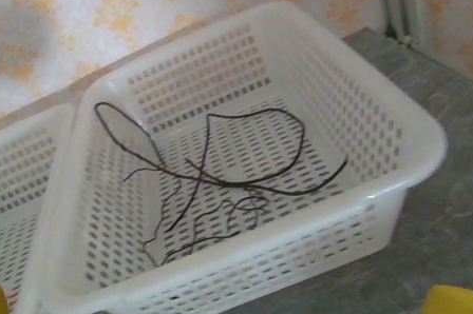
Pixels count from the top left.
Q: how wide would u say the white basket @ (267, 56) is
I need it in millimetres. Just the number.
A: 257
